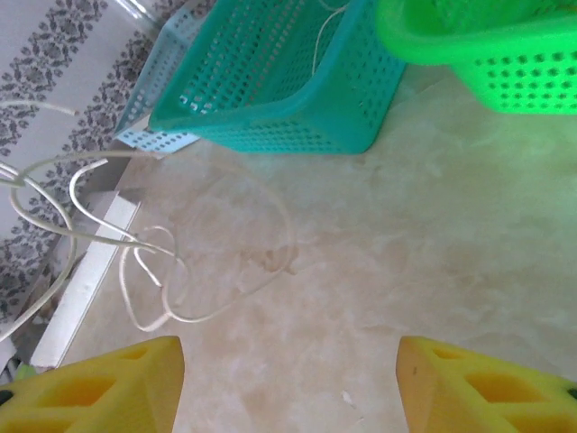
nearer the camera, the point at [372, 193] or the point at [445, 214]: the point at [445, 214]
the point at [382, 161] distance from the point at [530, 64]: 12.8 centimetres
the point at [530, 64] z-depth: 17.0 centimetres
